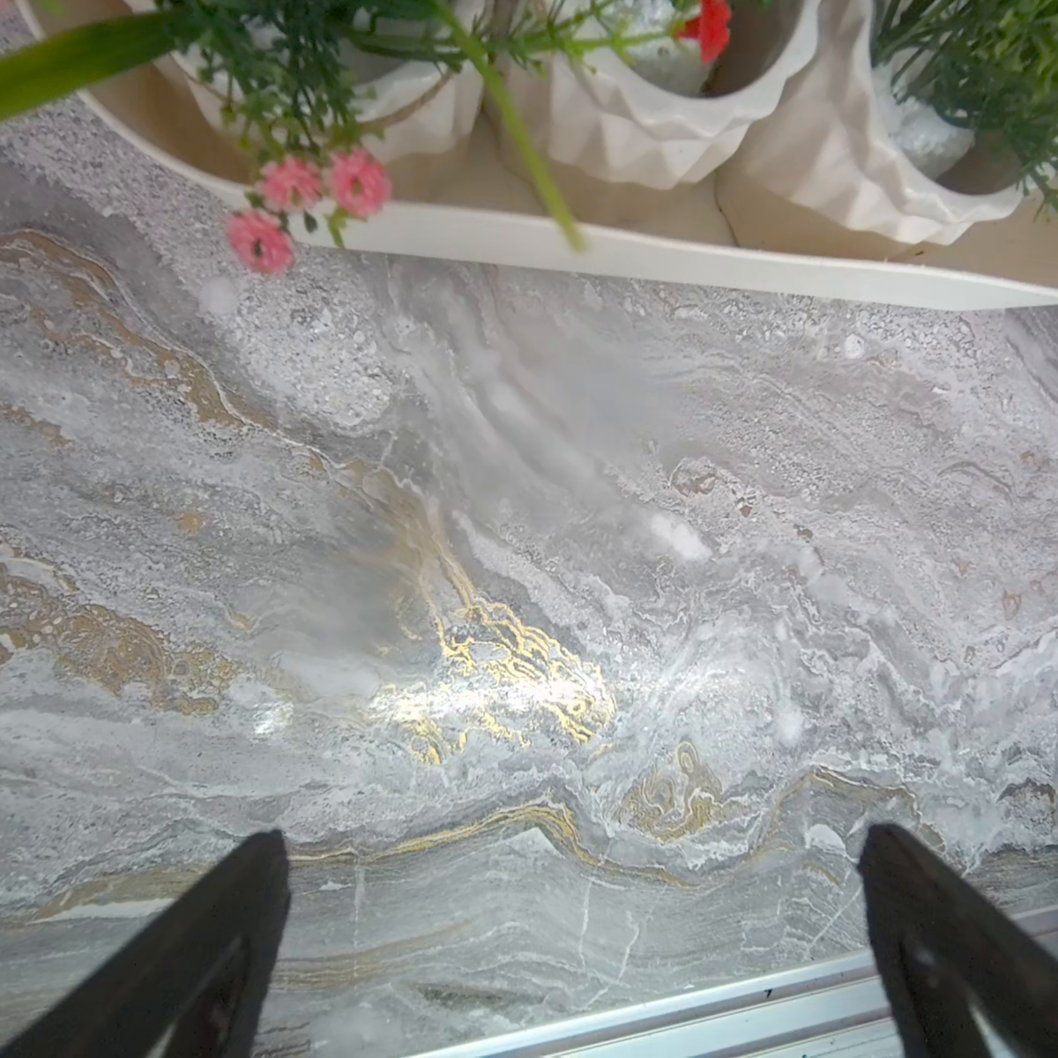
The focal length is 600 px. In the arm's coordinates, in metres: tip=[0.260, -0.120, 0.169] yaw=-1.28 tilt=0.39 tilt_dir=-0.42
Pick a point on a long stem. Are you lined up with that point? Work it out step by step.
Long stem: at (34, 75)
Spot straight below the gripper: (479, 582)
Offset right in the image ≈ -0.075 m
Offset up in the image ≈ 0.114 m
Image right, in the arm's axes = (cos(yaw), sin(yaw)) = (cos(-1.28), sin(-1.28)) = (0.287, -0.958)
Image up, in the arm's axes = (-sin(yaw), cos(yaw)) = (0.958, 0.287)
Move = offset right × image right + offset up × image up = -0.075 × (0.287, -0.958) + 0.114 × (0.958, 0.287) = (0.088, 0.105) m
Target = tip + move = (0.260, -0.120) + (0.088, 0.105) = (0.348, -0.015) m
Distance to move = √(0.088² + 0.105²) = 0.137 m
Lined up (within 0.02 m)? 0.137 ≥ 0.02, so no
